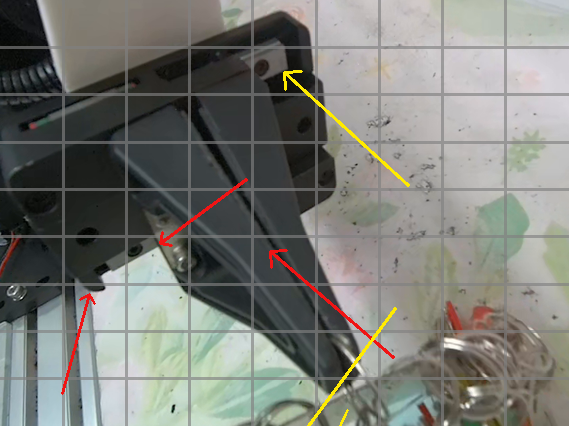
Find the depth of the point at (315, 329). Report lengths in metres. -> 0.103
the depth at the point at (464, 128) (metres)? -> 0.309
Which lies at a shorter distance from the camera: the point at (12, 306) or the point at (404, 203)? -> point at (404, 203)
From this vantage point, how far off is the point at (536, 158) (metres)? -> 0.277
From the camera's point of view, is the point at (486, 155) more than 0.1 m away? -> yes
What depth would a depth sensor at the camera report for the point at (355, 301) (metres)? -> 0.268
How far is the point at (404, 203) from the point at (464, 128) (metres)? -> 0.072
